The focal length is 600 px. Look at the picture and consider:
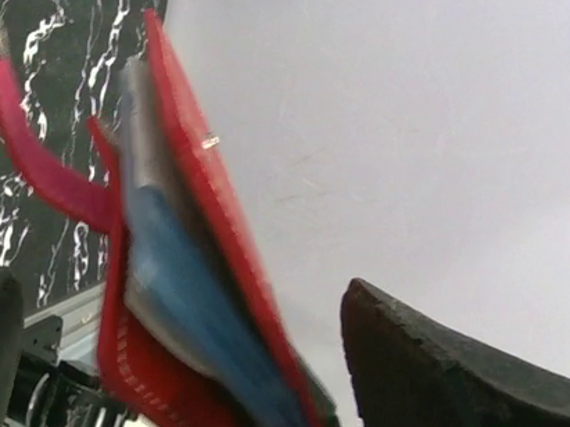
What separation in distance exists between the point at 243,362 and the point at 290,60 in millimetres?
643

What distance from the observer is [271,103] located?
730 mm

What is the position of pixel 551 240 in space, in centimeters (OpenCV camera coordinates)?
(27.6, 2.8, 68.1)

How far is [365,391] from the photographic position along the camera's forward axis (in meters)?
0.118

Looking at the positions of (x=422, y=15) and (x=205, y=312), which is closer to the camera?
(x=205, y=312)

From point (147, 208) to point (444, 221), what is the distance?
0.639m

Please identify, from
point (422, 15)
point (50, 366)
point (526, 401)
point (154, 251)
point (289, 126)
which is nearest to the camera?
point (526, 401)

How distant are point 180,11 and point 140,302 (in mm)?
694

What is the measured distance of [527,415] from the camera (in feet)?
0.218

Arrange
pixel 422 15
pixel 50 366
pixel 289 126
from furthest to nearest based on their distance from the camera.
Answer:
pixel 289 126, pixel 422 15, pixel 50 366

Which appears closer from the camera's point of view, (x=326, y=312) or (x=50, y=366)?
(x=50, y=366)

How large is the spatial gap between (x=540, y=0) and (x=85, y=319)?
1.994 feet

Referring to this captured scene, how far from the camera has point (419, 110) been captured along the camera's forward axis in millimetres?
693

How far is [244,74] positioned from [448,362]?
2.209 feet

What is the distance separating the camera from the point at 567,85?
2.160 ft

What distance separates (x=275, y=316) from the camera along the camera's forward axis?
106 mm

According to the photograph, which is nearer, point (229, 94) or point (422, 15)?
point (422, 15)

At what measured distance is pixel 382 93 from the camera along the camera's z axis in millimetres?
699

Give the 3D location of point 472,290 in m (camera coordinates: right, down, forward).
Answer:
(0.204, 0.085, 0.707)

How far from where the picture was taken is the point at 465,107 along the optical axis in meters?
0.682

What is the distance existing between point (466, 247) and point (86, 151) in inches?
16.90

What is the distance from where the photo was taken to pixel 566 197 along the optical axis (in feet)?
2.203

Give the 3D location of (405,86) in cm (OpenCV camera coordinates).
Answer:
(13.0, -14.1, 69.3)
